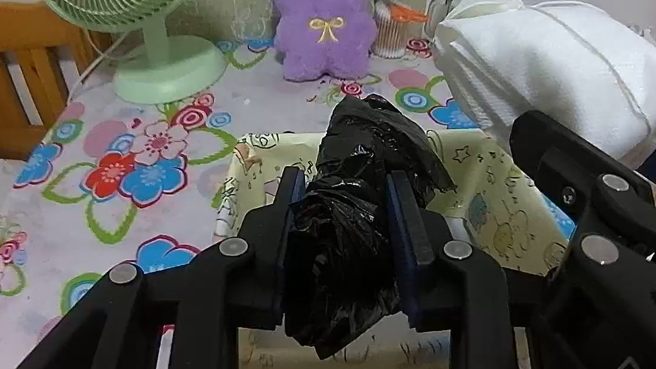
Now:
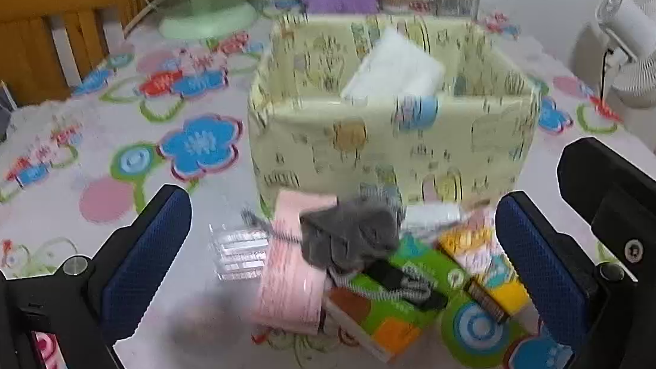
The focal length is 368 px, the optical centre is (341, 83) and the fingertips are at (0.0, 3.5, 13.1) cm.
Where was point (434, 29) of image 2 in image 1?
[451, 145]
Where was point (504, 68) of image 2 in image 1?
[545, 227]
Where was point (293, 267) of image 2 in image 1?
out of view
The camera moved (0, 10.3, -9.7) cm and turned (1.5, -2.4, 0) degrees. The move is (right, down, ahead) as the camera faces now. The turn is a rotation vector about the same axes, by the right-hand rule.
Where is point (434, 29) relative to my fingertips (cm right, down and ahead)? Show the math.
Match in image 1: (451, 145)
Lens distortion: small
Without the rotation = (451, 145) rotated by (-1.5, 2.4, 0) degrees = (469, 156)
Shift in y = 156 - 29 = 127 px
Pixels from centre = 156 - 83 = 73 px
Depth = (focal length × move down - pixels from centre × move ahead) / shift = (368 × 10.3 - 73 × (-9.7)) / 127 = (3790.4 - (-708.1)) / 127 = 4498.5 / 127 = 35.4 cm
Right of the camera ≈ 9.2 cm
Down from the camera ≈ -5.3 cm
From the fingertips = (right, down, depth) - fingertips = (9.2, -5.3, 35.4) - (0.0, 3.5, 13.1) = (9.2, -8.8, 22.3) cm
Would closing now pinch that exact spot? no
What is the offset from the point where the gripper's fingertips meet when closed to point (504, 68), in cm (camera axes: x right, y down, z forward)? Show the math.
Match in image 1: (545, 227)
Lens distortion: too large to triangulate
Depth ≈ 27.0 cm
Right of the camera ≈ 12.9 cm
Down from the camera ≈ -1.1 cm
From the fingertips = (right, down, depth) - fingertips = (12.9, -1.1, 27.0) - (0.0, 3.5, 13.1) = (12.9, -4.6, 13.9) cm
Would closing now pinch that exact spot? no
